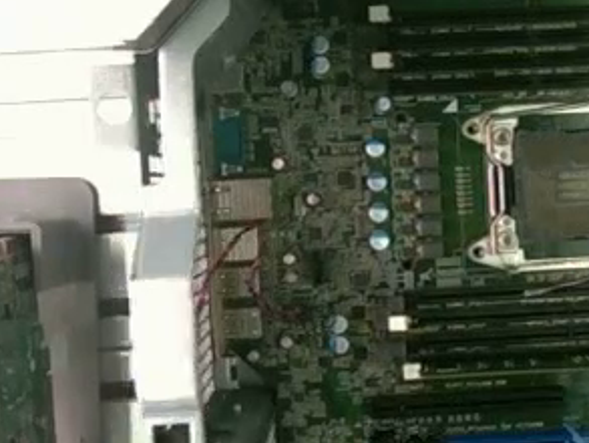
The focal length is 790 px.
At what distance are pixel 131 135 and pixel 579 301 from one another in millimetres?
223

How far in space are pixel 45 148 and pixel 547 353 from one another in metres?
0.254

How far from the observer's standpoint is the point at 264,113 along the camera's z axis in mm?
359

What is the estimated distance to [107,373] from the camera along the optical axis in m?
0.390

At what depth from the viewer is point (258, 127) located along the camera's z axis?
359 mm

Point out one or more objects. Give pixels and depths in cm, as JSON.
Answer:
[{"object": "gpu", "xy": [15, 413], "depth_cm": 32.7}]

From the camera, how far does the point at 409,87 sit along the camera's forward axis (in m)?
0.352

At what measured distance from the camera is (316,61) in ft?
1.153

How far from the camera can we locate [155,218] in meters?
0.226

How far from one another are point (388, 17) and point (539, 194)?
10.4 cm

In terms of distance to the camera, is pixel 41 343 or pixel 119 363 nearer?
pixel 41 343

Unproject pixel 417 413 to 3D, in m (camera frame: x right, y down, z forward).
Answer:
(0.056, 0.087, 0.356)

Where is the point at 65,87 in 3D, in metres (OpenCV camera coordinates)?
(-0.108, -0.064, 0.386)

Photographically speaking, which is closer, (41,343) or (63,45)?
(41,343)

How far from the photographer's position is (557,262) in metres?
0.352

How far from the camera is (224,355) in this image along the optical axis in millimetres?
341

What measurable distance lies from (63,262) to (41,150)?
0.055 metres
